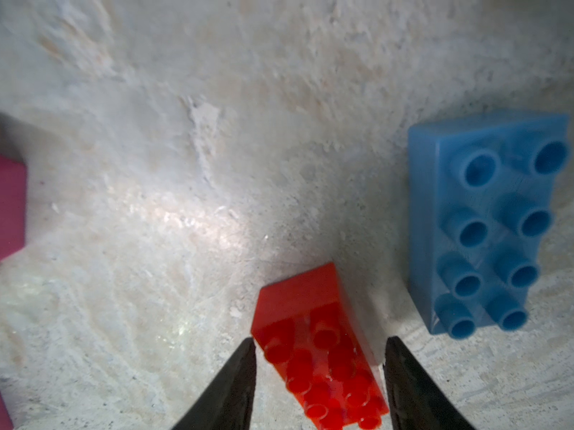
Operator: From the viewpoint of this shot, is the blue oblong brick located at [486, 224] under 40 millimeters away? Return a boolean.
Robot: False
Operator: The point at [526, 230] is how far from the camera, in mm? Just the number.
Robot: 56
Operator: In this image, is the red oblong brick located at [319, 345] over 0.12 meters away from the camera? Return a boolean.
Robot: False
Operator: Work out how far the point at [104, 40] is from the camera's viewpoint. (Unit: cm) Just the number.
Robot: 6.8
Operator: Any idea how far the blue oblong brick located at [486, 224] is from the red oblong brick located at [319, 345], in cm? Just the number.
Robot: 5.8
